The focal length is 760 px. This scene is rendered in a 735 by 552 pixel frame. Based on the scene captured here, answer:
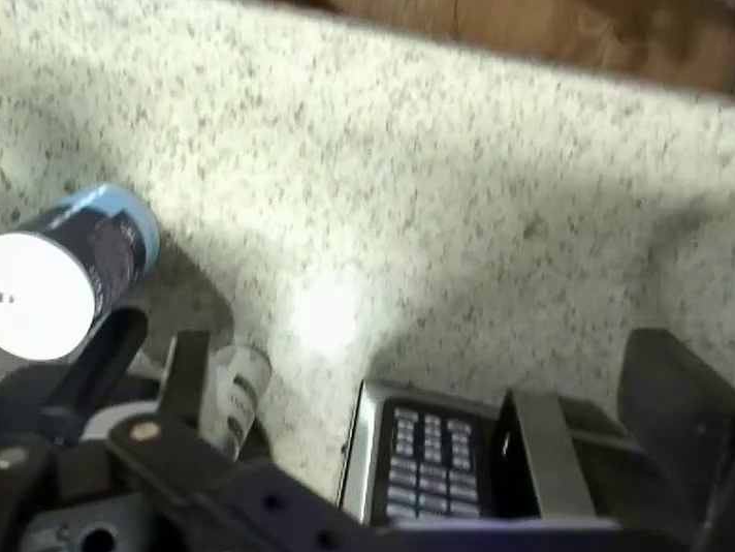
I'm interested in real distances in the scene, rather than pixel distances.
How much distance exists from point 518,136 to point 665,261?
13.3 cm

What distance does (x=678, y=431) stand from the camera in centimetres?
14.6

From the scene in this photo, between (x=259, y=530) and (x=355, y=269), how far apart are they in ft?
1.290

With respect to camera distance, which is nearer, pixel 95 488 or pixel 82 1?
pixel 95 488

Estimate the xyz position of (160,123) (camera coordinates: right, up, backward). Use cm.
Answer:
(-12.5, 9.2, -44.6)

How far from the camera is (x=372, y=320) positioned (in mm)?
487

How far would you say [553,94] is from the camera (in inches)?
17.73

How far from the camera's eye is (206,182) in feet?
1.497

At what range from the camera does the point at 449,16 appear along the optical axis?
1.214 m

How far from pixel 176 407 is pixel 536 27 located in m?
1.203

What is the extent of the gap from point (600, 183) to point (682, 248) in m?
0.080

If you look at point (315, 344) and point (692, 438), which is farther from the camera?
point (315, 344)

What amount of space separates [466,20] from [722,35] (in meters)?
0.380

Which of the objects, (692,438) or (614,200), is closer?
(692,438)

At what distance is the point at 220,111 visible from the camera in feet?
1.454

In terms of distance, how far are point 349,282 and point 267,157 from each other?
0.094 metres

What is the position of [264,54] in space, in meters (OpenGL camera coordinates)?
(-0.059, 0.127, -0.433)

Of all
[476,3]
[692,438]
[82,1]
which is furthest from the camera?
[476,3]

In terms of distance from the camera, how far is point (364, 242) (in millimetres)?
472

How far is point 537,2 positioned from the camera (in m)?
1.209

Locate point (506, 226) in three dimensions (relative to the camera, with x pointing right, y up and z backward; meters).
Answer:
(0.083, 0.030, -0.473)

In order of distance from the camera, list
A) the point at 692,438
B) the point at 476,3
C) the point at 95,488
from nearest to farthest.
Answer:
1. the point at 95,488
2. the point at 692,438
3. the point at 476,3

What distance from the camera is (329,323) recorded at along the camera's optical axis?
0.490 metres
